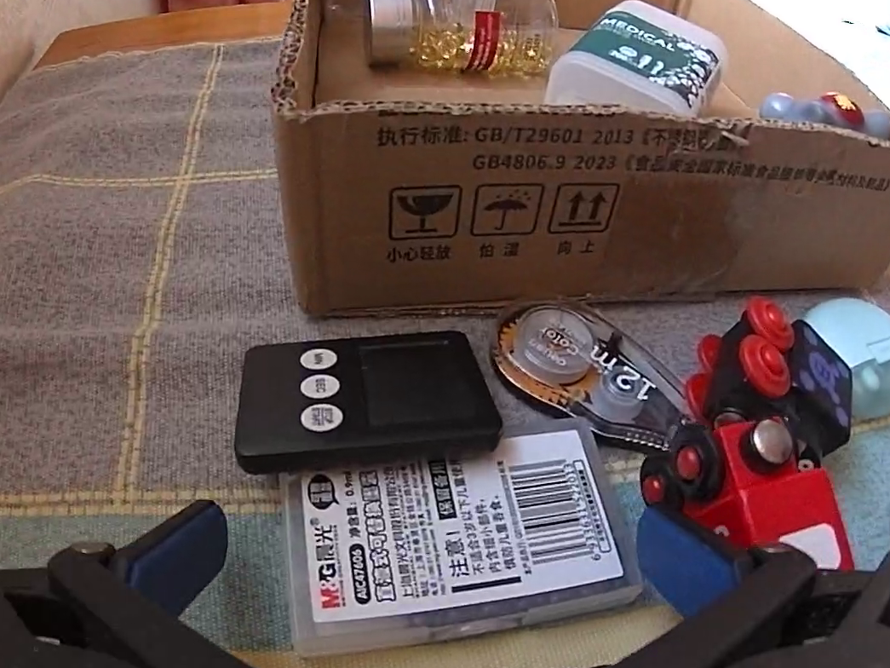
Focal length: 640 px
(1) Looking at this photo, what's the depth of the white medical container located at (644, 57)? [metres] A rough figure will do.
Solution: 0.23 m.
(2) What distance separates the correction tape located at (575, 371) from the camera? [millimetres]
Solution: 188 mm.
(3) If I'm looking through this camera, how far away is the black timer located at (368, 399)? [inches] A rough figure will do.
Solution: 7 in.
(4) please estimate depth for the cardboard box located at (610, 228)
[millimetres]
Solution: 191 mm.
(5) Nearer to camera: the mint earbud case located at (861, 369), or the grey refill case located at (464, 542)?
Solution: The grey refill case.
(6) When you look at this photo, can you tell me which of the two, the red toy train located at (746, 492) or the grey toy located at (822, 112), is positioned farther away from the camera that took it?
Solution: The grey toy.
